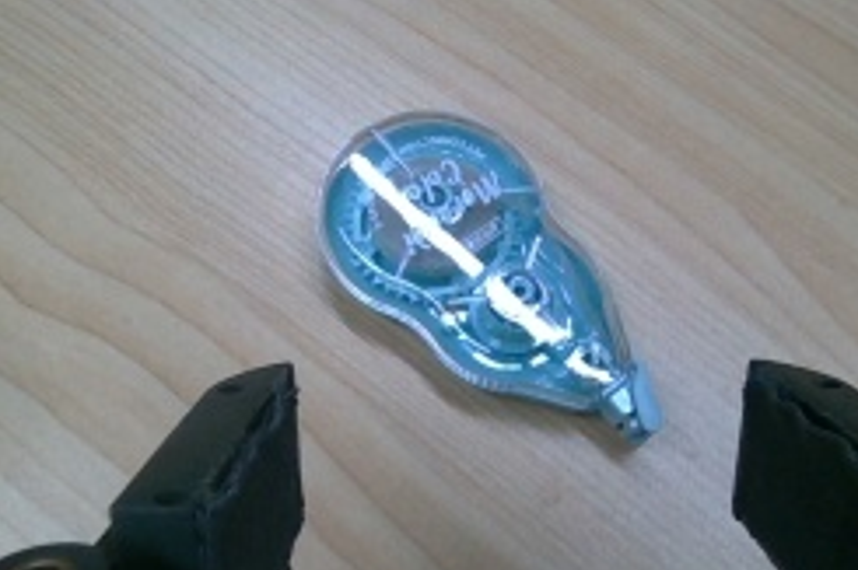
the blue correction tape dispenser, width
0.039 meters.

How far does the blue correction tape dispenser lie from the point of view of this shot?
0.166 meters.

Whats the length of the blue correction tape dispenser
0.085 meters.

